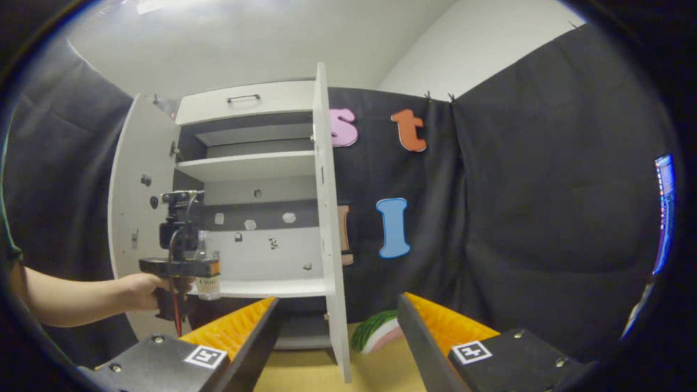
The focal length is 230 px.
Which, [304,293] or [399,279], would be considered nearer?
[304,293]

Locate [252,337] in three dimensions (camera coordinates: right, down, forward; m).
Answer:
(-0.047, 0.080, 0.085)

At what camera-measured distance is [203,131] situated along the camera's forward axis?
0.672 meters

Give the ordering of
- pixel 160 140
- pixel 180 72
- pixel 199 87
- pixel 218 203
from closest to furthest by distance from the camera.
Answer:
pixel 160 140 → pixel 218 203 → pixel 180 72 → pixel 199 87

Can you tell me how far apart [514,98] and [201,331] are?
1330mm

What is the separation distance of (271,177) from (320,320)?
72.0 centimetres

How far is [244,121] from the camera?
0.669 meters

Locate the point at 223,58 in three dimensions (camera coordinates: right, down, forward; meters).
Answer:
(-1.191, -1.561, 1.590)

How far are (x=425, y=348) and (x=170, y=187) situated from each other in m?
0.738

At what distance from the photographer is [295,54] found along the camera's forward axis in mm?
1811

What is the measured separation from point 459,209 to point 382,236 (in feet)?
1.500

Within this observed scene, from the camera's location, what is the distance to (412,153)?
111.3cm

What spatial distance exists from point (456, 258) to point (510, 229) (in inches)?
13.14

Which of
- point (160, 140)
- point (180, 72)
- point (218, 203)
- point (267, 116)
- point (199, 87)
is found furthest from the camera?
point (199, 87)

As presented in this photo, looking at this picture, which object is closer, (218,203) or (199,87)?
(218,203)

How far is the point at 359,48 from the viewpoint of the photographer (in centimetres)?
182.2

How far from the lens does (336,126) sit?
1042mm

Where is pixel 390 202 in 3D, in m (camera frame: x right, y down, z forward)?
(0.194, 0.034, 1.030)

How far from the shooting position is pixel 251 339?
3.27 inches

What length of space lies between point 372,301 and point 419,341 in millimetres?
971

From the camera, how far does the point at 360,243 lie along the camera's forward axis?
97.2 cm

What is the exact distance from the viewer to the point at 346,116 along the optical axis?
1072 millimetres

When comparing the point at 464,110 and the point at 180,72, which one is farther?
the point at 180,72
